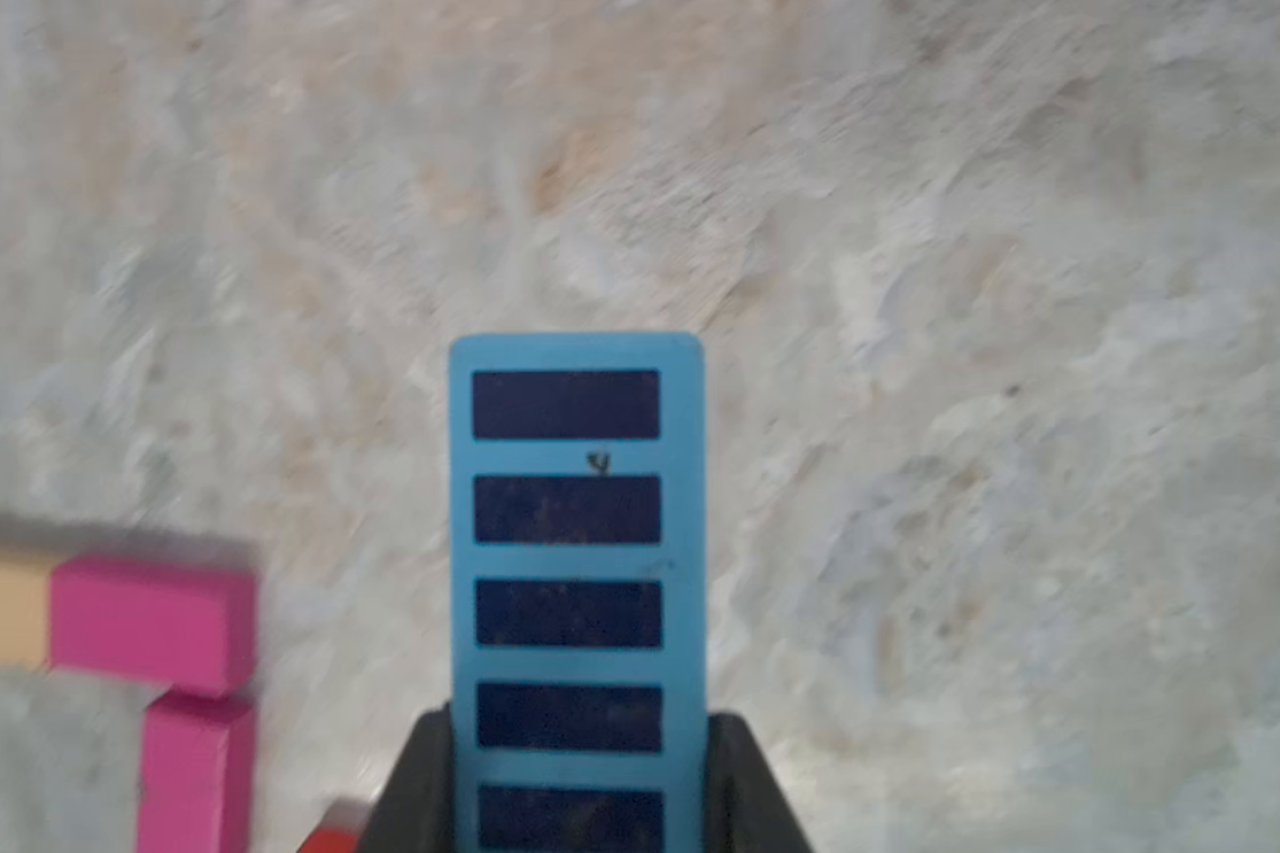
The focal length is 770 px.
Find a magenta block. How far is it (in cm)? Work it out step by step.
Location: (149, 620)
Edges: (51, 613), (255, 636)
Apparent size = √((255 − 51)² + (636 − 613)²) = 205 px
Physical size ≈ 6.3 cm
Distance from the camera = focal length × physical size ÷ apparent size = 770 × 6.3 ÷ 205 = 23.7 cm
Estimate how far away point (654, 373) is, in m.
0.09
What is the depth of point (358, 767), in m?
0.23
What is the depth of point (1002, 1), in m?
0.20
